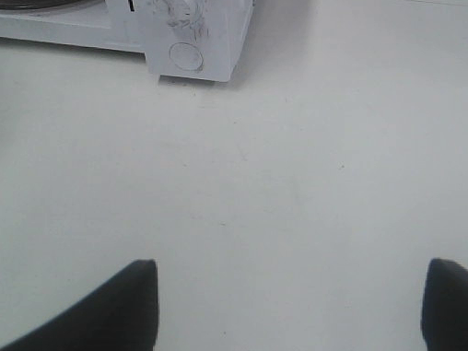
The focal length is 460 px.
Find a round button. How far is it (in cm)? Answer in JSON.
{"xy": [185, 54], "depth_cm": 49.3}
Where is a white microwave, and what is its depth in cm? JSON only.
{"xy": [185, 17], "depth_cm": 43.9}
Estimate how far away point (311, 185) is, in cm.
44.9
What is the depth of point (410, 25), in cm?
64.1
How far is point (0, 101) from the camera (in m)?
0.501
